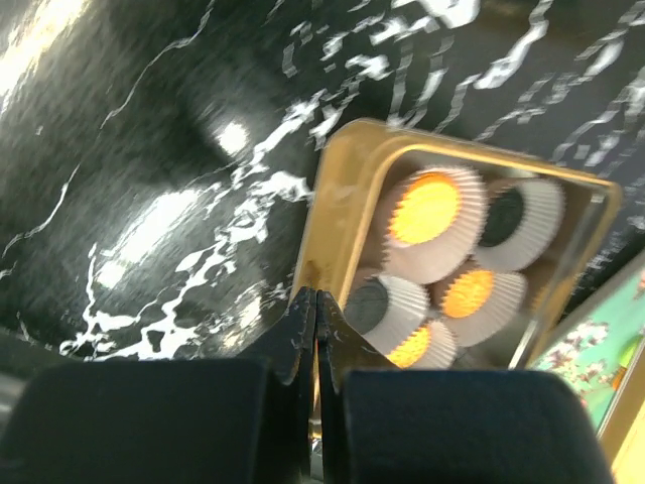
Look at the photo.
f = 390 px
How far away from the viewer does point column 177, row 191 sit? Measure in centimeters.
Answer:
I'd say 19.9 cm.
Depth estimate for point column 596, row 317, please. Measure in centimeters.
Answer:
The depth is 41.1 cm.
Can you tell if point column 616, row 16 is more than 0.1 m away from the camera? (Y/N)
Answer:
Y
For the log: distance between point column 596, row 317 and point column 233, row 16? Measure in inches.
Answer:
Roughly 17.4 in.
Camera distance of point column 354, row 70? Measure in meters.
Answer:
It's 0.206 m away.
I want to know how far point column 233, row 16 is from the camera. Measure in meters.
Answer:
The depth is 0.174 m.
